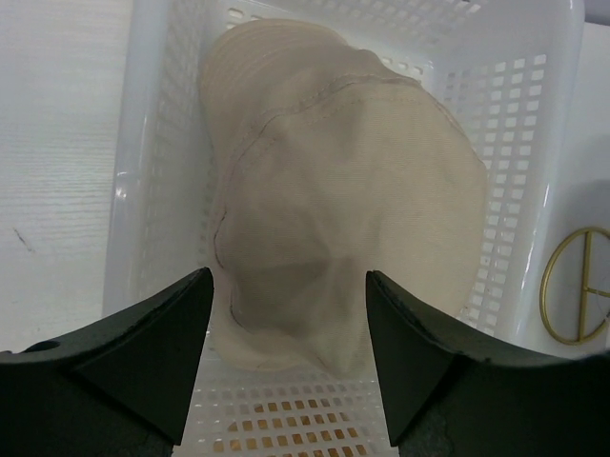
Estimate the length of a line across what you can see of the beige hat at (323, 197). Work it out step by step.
True size ≈ 12.9 cm
Endpoints: (214, 202), (485, 190)
Size in the image = √((485 - 214)² + (202 - 190)²) = 271 px
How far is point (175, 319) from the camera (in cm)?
10.5
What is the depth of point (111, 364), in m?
0.07
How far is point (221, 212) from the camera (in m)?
0.15
